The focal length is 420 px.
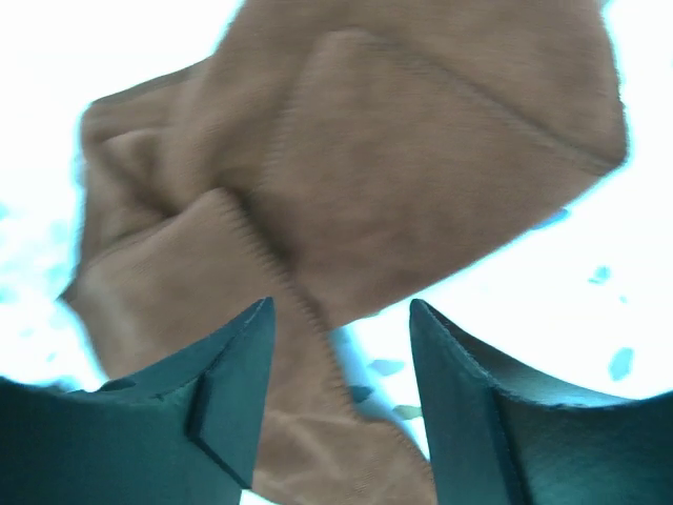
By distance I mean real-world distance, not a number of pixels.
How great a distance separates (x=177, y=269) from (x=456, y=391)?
0.155 meters

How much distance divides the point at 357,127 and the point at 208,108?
0.076m

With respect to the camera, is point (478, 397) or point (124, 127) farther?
point (124, 127)

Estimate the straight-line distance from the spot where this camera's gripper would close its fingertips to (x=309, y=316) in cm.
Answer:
7.3

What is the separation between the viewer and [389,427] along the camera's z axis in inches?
9.49

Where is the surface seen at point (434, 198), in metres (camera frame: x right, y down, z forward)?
(0.043, -0.029, 0.196)

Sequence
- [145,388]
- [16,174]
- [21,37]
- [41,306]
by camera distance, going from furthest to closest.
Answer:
1. [41,306]
2. [16,174]
3. [21,37]
4. [145,388]

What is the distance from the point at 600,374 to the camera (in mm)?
203

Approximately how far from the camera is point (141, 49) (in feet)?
0.681

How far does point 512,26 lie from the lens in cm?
16.8

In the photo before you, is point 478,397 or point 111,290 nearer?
point 478,397

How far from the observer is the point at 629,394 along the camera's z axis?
0.665 ft

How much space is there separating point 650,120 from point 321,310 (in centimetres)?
17.2

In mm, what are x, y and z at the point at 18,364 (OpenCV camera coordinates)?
(-239, 77, 300)

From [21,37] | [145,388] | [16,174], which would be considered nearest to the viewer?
[145,388]

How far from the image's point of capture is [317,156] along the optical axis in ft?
0.666

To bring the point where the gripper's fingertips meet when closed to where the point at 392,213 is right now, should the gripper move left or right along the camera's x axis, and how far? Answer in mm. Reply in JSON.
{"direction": "right", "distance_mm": 25}

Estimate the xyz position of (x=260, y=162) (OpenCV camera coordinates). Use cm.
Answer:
(-4.3, -4.9, 21.0)

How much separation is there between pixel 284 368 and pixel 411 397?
0.239ft

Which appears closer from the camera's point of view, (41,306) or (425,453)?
(425,453)

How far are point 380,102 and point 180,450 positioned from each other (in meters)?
0.166

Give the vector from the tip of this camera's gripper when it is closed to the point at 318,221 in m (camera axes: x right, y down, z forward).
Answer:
(-0.012, -0.037, 0.062)

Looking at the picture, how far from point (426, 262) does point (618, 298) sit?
0.090 m

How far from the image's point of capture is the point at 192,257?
198 millimetres

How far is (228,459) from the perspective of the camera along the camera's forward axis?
9.2 centimetres

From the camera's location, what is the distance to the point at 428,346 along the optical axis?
116 mm

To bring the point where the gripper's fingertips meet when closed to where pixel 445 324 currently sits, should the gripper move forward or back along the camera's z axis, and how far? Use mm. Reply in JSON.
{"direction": "back", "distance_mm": 34}
